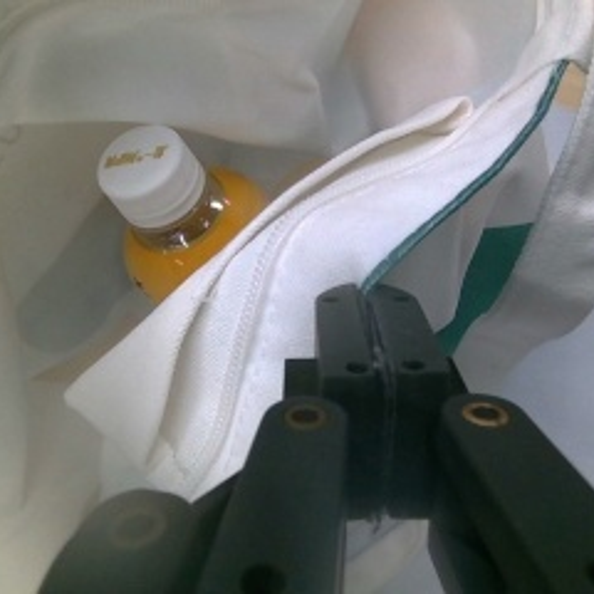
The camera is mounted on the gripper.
the white cap real width (cm)	2.8
point-to-point distance the white cap at x=152, y=174–the bottle at x=184, y=204 (cm)	1.4
